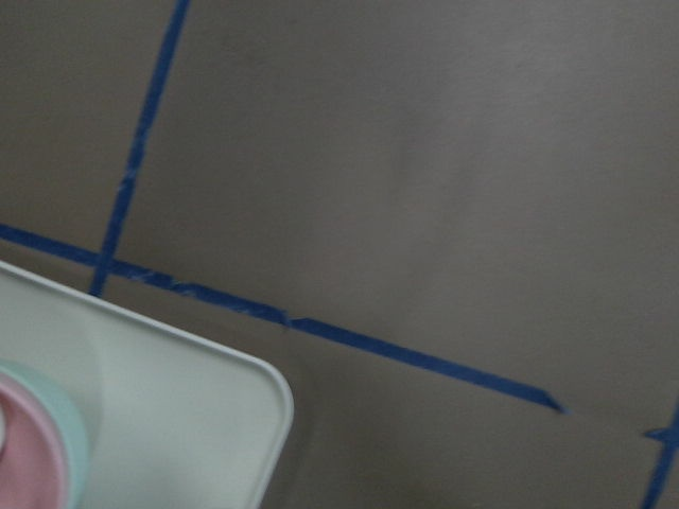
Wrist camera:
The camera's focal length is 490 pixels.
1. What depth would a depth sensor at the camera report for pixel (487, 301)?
32.0 centimeters
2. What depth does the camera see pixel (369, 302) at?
32.2 centimeters
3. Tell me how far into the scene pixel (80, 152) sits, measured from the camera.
32.5 centimeters
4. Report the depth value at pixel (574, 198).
32.0 centimeters
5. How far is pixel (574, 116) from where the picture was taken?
32.0 centimeters
